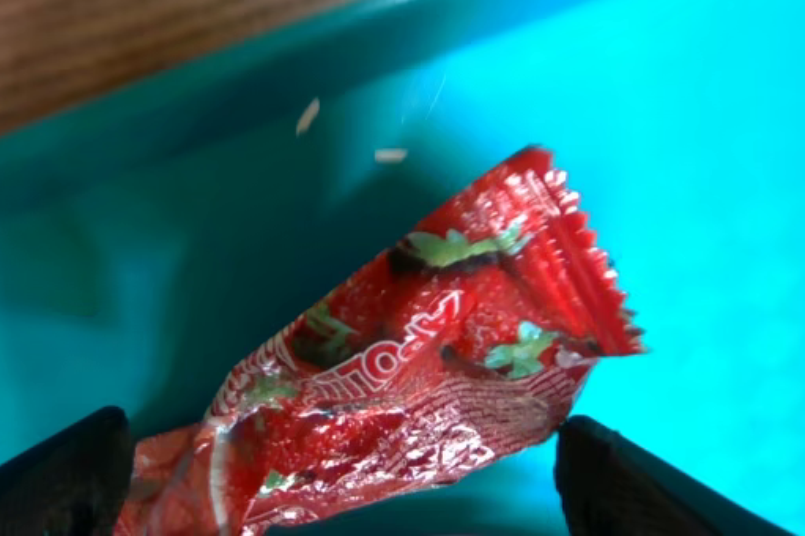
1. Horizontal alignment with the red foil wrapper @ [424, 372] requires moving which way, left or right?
Looks like right.
